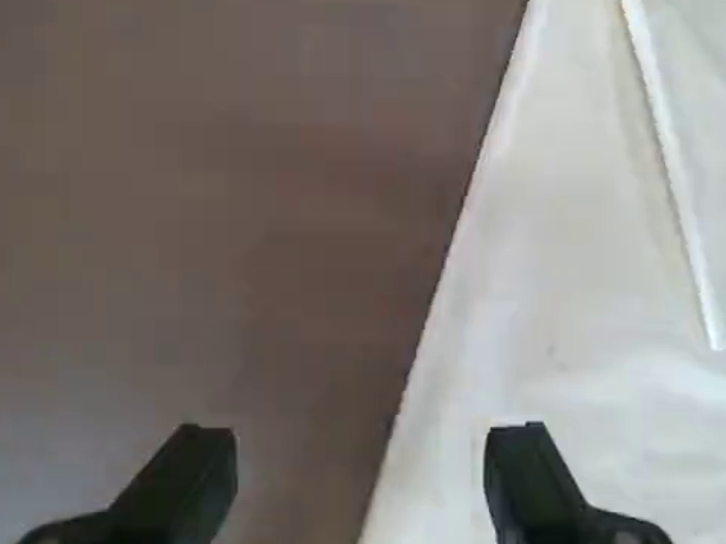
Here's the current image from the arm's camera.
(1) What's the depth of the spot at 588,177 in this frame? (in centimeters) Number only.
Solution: 51.7
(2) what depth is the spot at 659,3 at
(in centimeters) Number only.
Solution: 46.4
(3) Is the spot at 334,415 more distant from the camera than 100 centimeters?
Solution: No.
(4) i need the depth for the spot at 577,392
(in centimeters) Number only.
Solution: 59.5
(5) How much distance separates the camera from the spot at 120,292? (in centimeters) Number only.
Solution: 56.2
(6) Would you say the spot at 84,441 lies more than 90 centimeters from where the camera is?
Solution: No.
